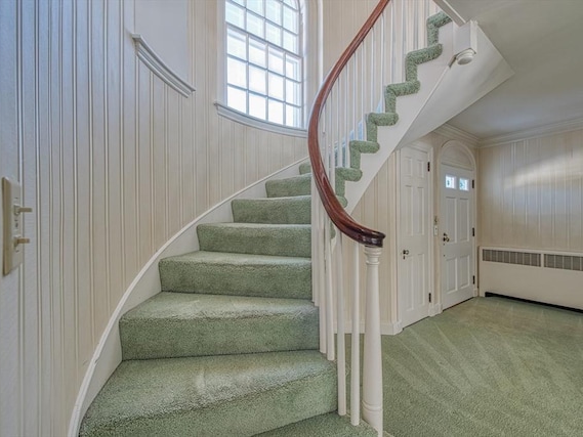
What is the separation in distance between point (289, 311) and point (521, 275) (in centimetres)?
393

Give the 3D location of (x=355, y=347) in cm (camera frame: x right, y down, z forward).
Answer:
(24, 48, 105)

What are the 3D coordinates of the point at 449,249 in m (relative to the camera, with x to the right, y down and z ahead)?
(2.05, 0.40, 3.63)

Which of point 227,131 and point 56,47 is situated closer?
point 56,47

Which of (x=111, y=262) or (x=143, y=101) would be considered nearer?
(x=111, y=262)

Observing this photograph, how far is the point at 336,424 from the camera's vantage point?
1158 millimetres

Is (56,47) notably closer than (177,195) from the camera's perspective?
Yes

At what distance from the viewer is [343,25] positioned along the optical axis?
3115 mm

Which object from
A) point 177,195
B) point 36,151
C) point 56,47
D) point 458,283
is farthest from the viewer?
point 458,283

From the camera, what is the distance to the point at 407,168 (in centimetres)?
306

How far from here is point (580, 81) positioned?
2454 millimetres

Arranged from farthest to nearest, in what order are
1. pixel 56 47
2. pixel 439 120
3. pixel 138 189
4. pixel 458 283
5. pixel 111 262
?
1. pixel 458 283
2. pixel 439 120
3. pixel 138 189
4. pixel 111 262
5. pixel 56 47

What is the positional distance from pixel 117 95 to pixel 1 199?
3.42 ft

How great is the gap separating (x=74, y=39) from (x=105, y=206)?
0.59 metres

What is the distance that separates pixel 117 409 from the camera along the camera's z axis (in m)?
1.01

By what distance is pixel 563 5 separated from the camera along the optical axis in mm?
1531

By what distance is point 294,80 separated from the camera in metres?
3.35

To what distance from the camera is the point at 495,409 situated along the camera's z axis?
168cm

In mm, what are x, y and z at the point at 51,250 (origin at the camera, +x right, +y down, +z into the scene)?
(-637, 84, 764)

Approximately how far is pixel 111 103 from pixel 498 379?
2876mm

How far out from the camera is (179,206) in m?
1.94

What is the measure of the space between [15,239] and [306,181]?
2.06 meters

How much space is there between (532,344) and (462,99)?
7.43ft
